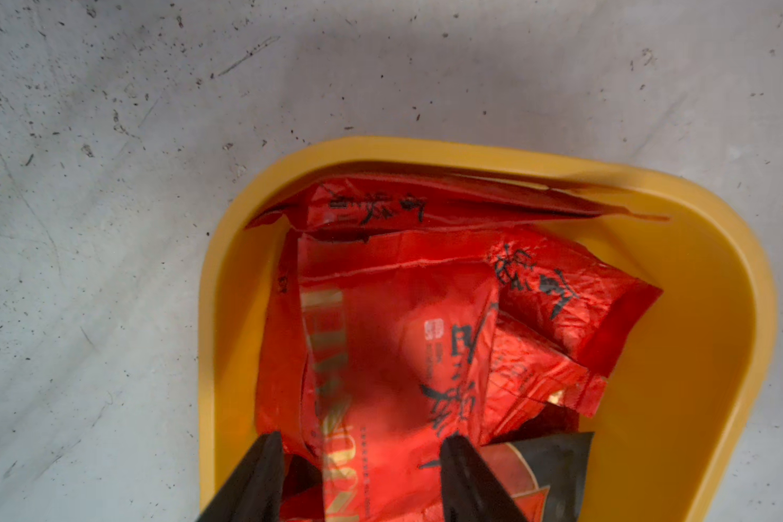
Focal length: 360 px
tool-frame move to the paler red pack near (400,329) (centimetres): right by 0.9, up by 2.8 and forward by 1.4
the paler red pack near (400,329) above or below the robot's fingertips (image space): above
